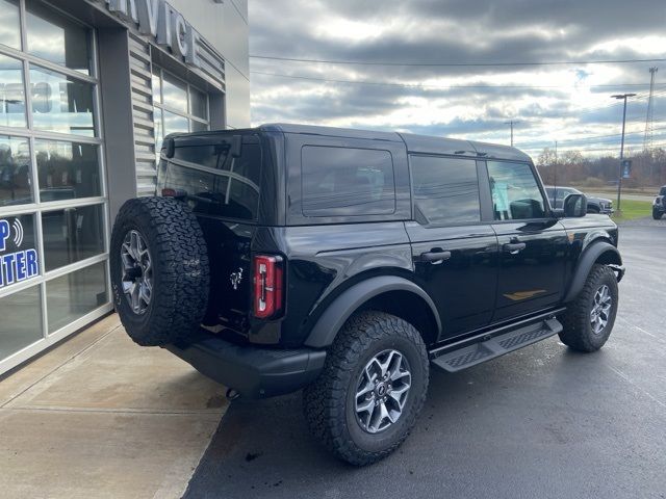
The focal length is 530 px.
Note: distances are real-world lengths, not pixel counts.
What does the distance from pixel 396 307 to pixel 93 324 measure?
3952 mm

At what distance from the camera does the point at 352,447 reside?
299 centimetres

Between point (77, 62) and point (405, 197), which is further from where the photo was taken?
point (77, 62)

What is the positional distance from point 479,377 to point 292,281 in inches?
97.4

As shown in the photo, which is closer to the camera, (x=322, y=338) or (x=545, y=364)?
(x=322, y=338)

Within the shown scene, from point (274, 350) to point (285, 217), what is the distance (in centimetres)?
72

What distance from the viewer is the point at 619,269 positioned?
5312 mm

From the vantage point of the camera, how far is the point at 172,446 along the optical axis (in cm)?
331

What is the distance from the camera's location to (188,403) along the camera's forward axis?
390cm

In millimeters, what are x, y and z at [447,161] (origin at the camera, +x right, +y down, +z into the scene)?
(835, -639, 3822)

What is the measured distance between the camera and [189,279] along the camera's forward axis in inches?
112

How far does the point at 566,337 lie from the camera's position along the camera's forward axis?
5055 mm

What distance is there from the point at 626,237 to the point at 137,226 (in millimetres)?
17580

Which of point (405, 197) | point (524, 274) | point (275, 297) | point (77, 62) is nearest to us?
point (275, 297)

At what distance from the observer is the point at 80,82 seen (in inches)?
231

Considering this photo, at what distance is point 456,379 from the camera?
4.47m

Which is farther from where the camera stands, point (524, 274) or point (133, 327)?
point (524, 274)

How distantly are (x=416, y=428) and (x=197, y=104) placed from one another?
7961mm

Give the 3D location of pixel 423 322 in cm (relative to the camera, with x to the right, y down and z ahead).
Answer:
(61, 50, 359)

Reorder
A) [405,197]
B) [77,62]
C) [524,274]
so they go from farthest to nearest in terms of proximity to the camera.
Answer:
[77,62]
[524,274]
[405,197]

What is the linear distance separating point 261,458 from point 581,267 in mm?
3261

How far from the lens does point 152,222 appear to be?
9.51 ft

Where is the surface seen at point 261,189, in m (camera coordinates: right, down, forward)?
(-0.39, -0.32, 2.85)
